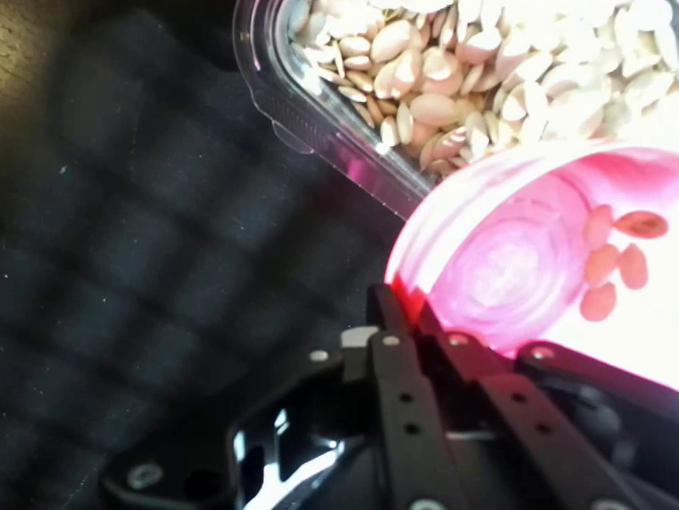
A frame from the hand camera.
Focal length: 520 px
Given pixel column 192, row 263 and pixel column 460, row 116, the farther one from the lens is pixel column 192, row 263.
Relative to the camera, pixel column 101, row 88 sits at a depth of 22.7 centimeters.
The offset in depth of pixel column 6, row 110 relative to pixel column 677, row 450 is 12.0 centimeters.
The z-distance from the camera to pixel column 41, row 284 is 25.8 centimeters.
Seen from the camera, pixel column 125, row 289 lies at a depth of 27.0 centimeters.
